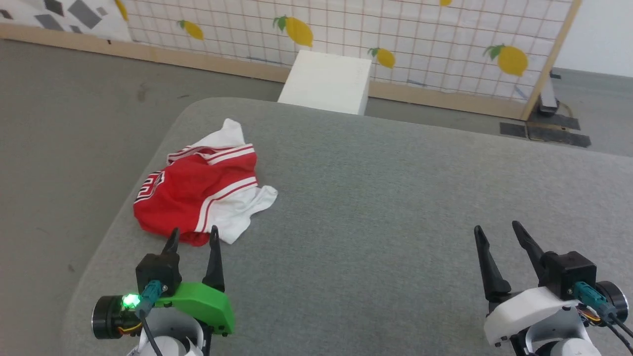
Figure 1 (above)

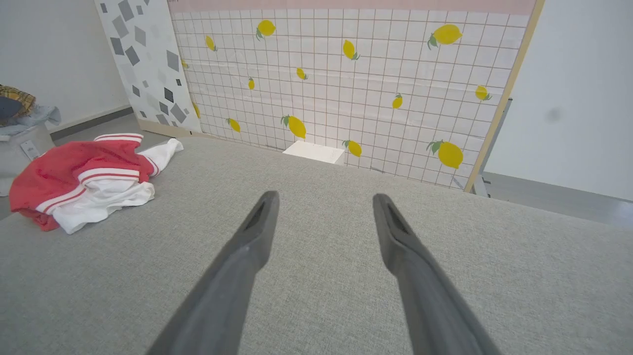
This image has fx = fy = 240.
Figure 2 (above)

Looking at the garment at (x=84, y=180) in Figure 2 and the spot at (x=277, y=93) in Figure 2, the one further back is the spot at (x=277, y=93) in Figure 2.
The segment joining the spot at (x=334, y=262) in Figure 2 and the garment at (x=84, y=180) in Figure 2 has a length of 34.1cm.
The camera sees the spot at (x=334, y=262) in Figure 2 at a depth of 25.4cm.
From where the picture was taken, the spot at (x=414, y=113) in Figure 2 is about 80.3cm away.
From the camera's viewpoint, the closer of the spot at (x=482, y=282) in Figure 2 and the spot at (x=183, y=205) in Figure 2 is the spot at (x=482, y=282) in Figure 2.
